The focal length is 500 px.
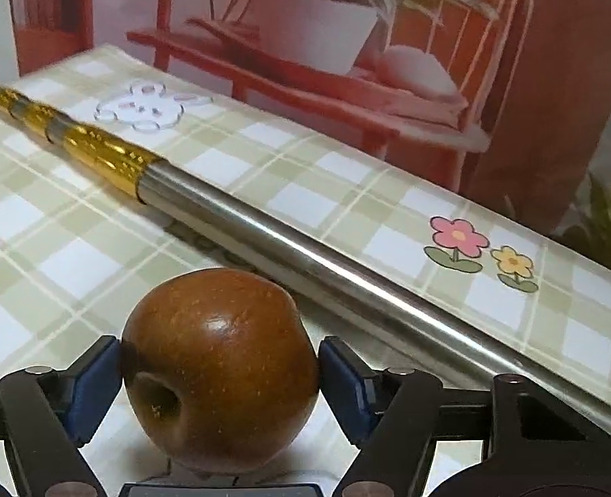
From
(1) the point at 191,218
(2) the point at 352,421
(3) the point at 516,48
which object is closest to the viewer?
(2) the point at 352,421

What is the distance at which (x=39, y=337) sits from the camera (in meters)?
0.24

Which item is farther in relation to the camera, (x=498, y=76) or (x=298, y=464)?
(x=498, y=76)

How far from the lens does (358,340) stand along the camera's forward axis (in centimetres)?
27.9

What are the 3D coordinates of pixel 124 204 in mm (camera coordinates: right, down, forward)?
(-124, -30, 331)

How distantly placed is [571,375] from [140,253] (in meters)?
0.28

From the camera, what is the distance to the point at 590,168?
0.55 meters

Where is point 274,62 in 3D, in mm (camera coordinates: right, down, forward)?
(-37, -246, 639)

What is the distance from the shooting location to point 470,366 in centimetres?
24.7

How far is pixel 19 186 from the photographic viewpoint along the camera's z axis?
1.086 feet

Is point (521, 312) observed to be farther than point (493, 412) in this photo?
Yes

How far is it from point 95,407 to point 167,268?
0.647ft

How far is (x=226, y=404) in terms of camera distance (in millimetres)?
115

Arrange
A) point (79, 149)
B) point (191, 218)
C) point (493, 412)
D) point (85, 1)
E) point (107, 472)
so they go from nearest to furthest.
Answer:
point (493, 412) → point (107, 472) → point (191, 218) → point (79, 149) → point (85, 1)

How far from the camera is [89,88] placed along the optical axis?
1.519 ft

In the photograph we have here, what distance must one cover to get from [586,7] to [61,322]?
565mm

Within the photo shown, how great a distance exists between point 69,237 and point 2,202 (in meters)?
0.07

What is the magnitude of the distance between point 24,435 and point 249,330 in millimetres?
62

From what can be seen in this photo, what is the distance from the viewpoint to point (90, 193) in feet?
1.10

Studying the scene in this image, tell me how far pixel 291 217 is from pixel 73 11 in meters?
0.62

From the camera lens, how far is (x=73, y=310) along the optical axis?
262 millimetres

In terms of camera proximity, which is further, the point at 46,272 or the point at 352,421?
the point at 46,272

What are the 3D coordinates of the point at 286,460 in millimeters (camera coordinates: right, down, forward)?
(-6, 98, 220)
